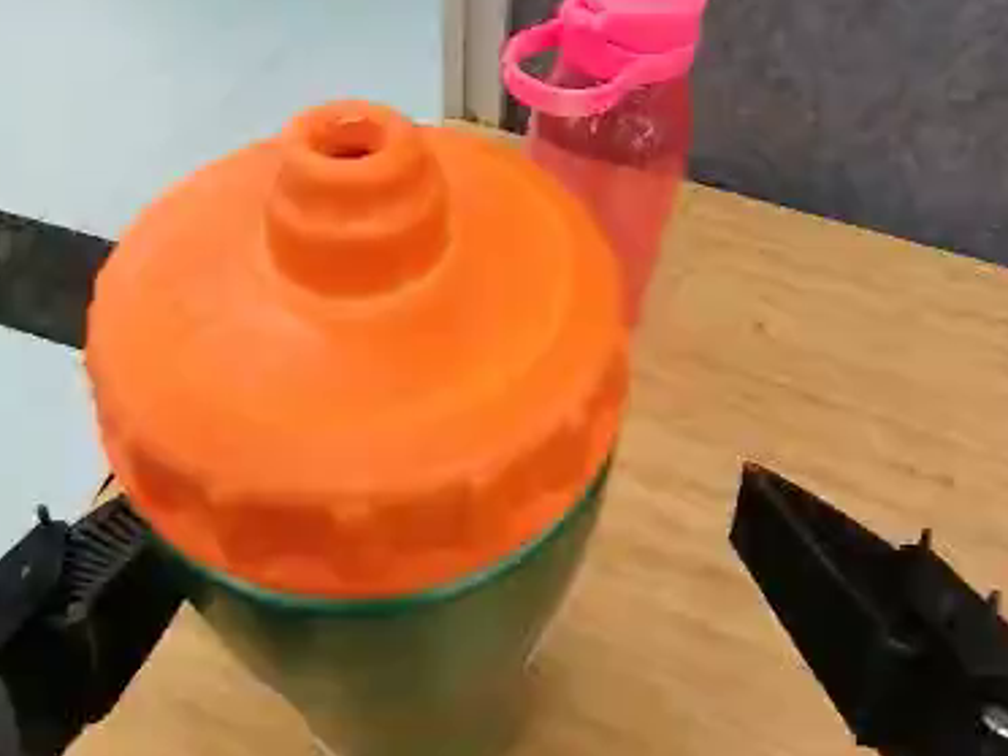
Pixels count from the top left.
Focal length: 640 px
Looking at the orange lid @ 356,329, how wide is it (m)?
0.105 m

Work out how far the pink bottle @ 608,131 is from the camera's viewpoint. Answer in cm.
I'd say 23.1 cm.

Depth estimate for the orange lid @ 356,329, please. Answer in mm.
It's 124 mm away.

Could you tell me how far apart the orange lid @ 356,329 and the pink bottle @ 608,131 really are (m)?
It's about 0.146 m.

